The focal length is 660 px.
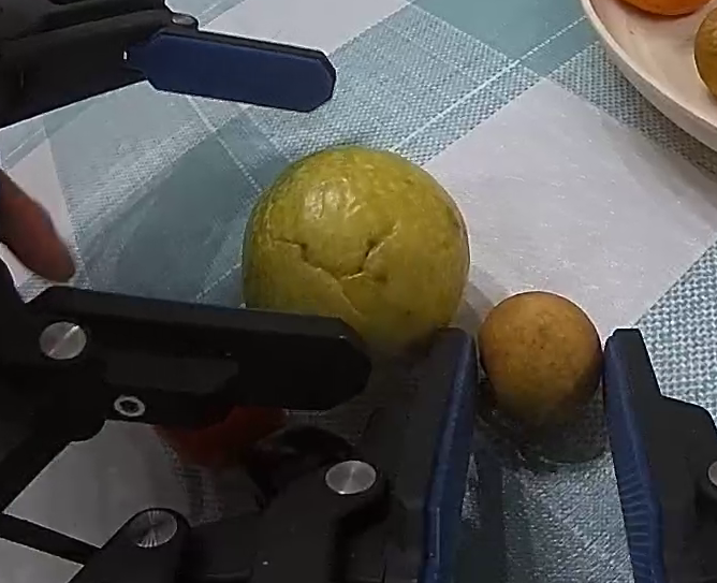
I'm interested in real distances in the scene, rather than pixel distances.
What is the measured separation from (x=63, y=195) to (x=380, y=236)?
0.157 m

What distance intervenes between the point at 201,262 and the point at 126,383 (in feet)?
0.292

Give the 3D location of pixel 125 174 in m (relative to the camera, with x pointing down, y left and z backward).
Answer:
(-0.036, 0.081, -0.213)

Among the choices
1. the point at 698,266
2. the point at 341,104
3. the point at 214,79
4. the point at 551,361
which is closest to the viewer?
the point at 551,361

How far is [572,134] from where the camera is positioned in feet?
0.525

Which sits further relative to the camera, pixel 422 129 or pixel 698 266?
pixel 422 129

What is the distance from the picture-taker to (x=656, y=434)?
0.265ft

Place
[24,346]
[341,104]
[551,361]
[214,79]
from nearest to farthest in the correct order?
[24,346], [551,361], [214,79], [341,104]

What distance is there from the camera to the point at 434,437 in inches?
3.49

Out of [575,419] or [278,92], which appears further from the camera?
[278,92]

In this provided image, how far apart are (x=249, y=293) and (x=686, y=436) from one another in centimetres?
8.0

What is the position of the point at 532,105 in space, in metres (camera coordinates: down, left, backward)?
(-0.051, -0.047, -0.171)

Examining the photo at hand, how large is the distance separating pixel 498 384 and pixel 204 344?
0.165ft

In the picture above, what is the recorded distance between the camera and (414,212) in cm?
11.4

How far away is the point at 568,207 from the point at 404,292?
5.8 cm

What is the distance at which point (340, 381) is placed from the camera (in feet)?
0.360

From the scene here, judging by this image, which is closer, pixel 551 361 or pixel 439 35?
pixel 551 361

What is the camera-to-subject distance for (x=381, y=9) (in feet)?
0.721

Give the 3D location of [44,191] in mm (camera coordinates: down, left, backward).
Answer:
(-32, 120, -226)

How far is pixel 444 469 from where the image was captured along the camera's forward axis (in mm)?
83

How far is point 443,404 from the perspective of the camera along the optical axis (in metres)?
0.095

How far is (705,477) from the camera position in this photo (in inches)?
2.73

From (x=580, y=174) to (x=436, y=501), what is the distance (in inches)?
4.04
